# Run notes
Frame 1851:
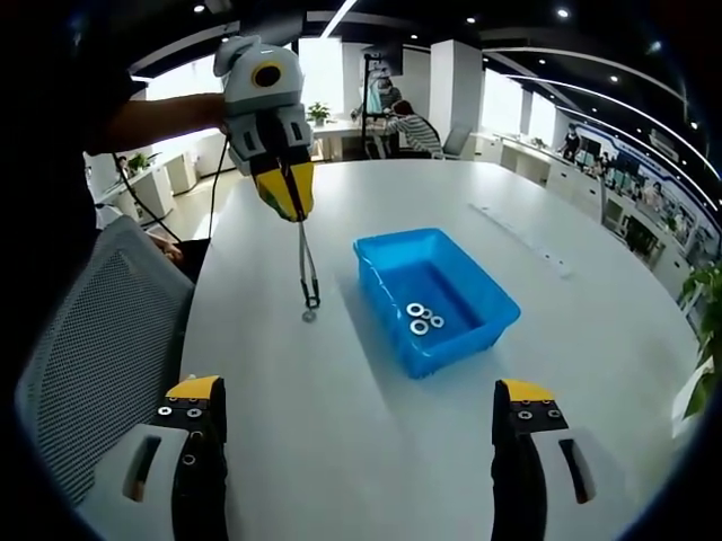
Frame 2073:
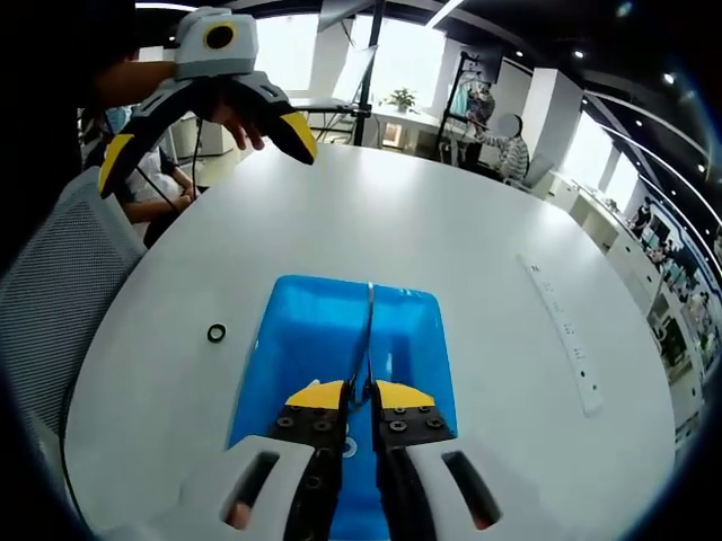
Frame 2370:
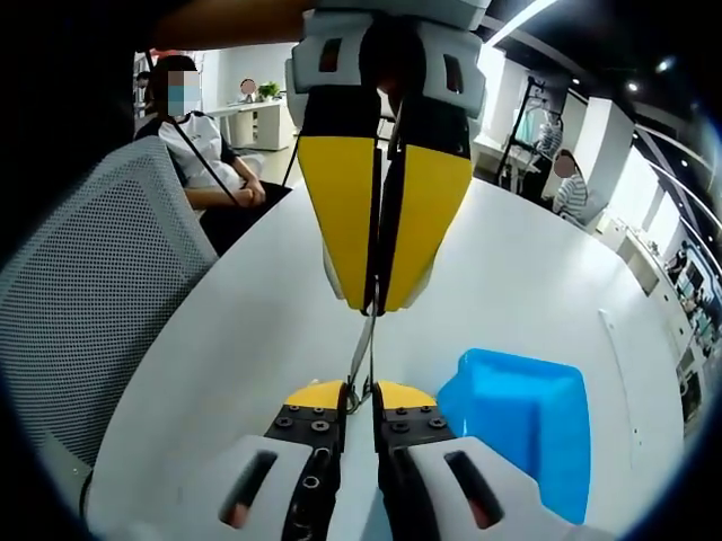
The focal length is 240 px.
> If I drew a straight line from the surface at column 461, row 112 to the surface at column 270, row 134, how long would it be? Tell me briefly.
Best guess: 137.4 in.
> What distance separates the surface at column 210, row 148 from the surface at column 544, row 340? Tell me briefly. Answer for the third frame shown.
It's about 38.4 in.
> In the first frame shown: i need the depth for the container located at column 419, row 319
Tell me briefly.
Approximately 9.9 in.
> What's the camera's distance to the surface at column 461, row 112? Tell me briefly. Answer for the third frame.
Roughly 2.4 in from the viewpoint.
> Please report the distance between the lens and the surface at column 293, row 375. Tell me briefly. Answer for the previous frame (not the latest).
I'd say 6.6 in.
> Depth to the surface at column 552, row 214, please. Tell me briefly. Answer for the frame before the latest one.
23.9 in from the camera.
